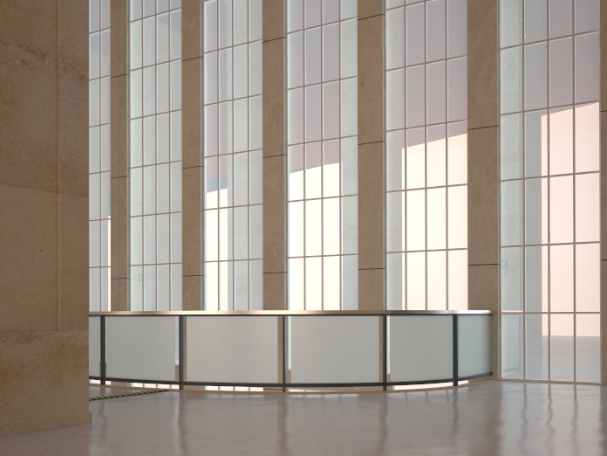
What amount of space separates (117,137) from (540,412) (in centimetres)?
1906

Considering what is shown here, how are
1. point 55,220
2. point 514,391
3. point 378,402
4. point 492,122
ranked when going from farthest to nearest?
point 492,122
point 514,391
point 378,402
point 55,220

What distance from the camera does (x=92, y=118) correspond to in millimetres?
28432

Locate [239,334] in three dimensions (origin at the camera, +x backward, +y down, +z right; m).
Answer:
(-16.58, 2.29, -1.39)

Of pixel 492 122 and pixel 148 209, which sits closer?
pixel 492 122

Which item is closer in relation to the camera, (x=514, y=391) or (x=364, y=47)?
(x=514, y=391)

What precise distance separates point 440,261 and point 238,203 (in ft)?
23.4

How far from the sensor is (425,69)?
2121cm

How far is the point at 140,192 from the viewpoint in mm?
26798

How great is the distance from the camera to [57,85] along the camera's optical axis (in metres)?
12.0

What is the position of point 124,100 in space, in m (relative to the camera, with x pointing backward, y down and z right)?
(-27.38, -4.32, -6.16)

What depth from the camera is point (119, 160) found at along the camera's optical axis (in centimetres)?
2730

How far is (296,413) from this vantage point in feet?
42.2

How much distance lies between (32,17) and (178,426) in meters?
6.37

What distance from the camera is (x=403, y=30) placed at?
2174cm

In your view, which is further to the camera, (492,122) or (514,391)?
(492,122)

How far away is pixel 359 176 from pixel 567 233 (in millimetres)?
6013

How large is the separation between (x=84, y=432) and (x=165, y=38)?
18.4m

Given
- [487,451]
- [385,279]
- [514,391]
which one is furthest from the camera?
[385,279]

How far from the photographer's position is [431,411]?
515 inches

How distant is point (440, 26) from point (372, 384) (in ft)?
33.2

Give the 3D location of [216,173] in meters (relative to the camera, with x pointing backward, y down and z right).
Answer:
(-24.99, -1.71, -2.76)

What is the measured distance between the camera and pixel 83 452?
9267 millimetres
